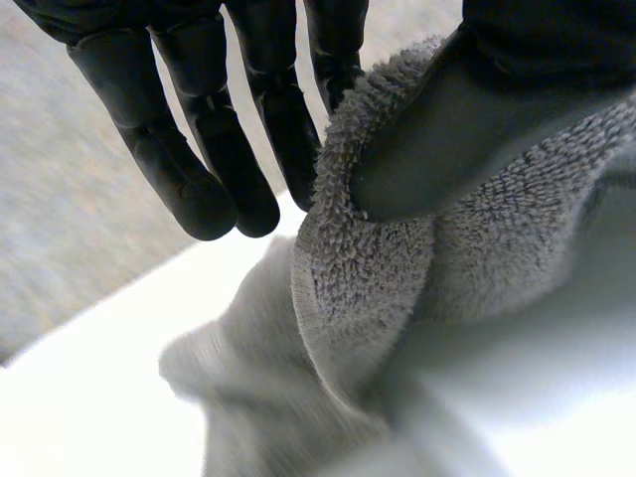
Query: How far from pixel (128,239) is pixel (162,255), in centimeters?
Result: ~6.1 cm
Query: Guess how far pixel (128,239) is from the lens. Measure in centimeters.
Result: Close to 65.9 cm.
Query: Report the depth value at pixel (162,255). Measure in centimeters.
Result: I'd estimate 68.5 cm.
